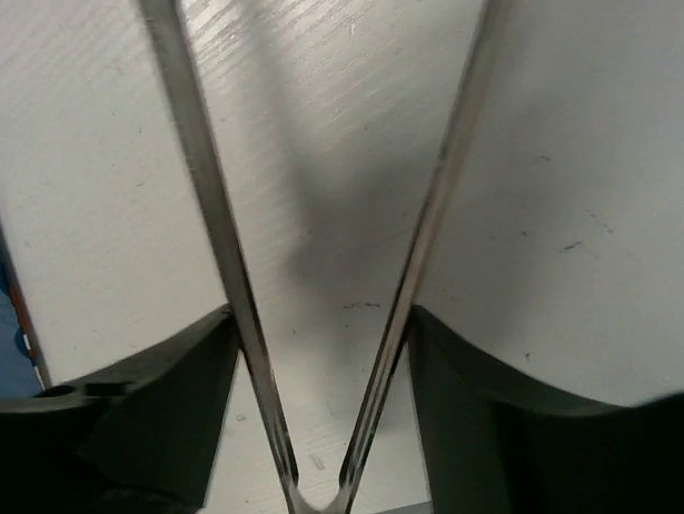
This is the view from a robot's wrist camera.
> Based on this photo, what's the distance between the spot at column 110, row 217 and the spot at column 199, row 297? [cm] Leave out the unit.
5
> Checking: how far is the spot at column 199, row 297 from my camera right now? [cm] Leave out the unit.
19
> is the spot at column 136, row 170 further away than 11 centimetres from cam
yes
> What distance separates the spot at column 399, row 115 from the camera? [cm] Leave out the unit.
15
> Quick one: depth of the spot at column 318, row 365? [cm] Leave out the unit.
21
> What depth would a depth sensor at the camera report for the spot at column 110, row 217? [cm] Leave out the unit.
18
